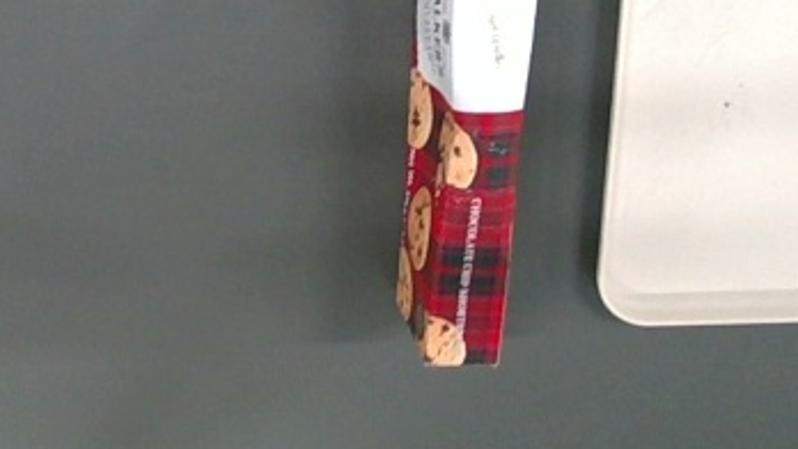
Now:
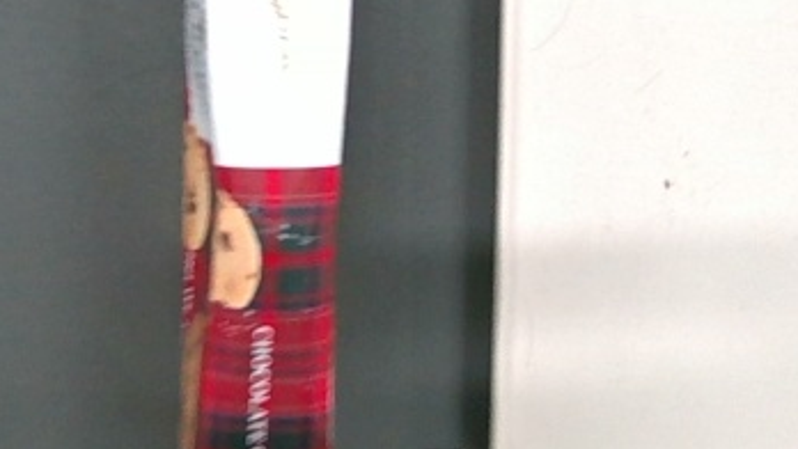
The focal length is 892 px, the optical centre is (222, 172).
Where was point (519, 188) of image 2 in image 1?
[625, 108]
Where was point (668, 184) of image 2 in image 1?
[727, 104]
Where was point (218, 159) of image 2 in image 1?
[454, 106]
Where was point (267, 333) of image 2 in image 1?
[478, 202]
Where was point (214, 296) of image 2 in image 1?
[448, 181]
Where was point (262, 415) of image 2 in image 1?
[472, 246]
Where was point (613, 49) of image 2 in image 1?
[695, 17]
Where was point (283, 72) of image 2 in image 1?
[495, 59]
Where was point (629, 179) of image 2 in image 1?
[700, 102]
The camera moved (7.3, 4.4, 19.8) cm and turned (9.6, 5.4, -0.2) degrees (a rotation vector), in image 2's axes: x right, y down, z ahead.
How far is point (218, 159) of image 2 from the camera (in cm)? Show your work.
Same point in image 1: (454, 106)
Lens distortion: small
Without the rotation = (454, 106) rotated by (-9.6, -5.4, 0.2) degrees = (366, 256)
Parallax in x = 366 - 218 = 148 px
Pixels from centre = 366 - 222 = 144 px
Depth = (focal length * move right - pixels from centre * move ahead) / parallax = (892 * 7.3 - 144 * 19.8) / 148 = (6511.6 - 2851.2) / 148 = 3660.4 / 148 = 24.7 cm
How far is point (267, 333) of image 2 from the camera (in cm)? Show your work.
Same point in image 1: (478, 202)
Lens distortion: small
Without the rotation = (478, 202) rotated by (-9.6, -5.4, 0.2) degrees = (393, 352)
Parallax in x = 393 - 267 = 126 px
Pixels from centre = 393 - 222 = 171 px
Depth = (focal length * move right - pixels from centre * move ahead) / parallax = (892 * 7.3 - 171 * 19.8) / 126 = (6511.6 - 3385.8) / 126 = 3125.8 / 126 = 24.8 cm
